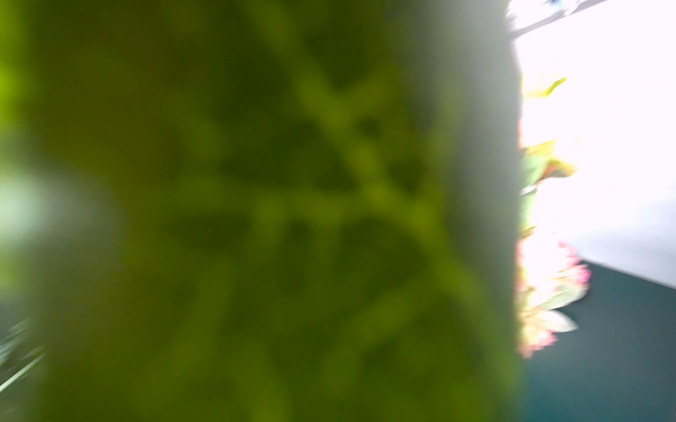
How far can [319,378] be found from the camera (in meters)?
0.050

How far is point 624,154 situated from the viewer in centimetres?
46.7

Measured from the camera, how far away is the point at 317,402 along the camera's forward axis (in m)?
0.051

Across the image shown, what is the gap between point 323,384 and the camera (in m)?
0.051

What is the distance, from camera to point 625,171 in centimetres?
47.8

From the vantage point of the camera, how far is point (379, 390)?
0.056m

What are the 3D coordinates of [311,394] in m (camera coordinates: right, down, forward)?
(-0.007, 0.037, 0.050)

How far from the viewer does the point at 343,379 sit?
52mm

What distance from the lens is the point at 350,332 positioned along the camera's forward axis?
0.054 meters

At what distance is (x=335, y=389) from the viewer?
0.052m
